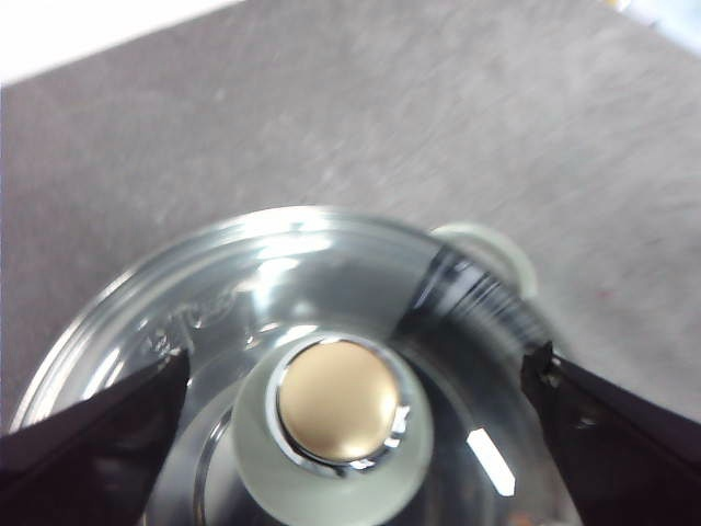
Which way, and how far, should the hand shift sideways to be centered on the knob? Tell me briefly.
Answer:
0.3 inches to the left.
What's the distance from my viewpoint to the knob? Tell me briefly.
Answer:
I'd say 6.3 inches.
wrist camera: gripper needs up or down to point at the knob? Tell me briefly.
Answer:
Looks like down.
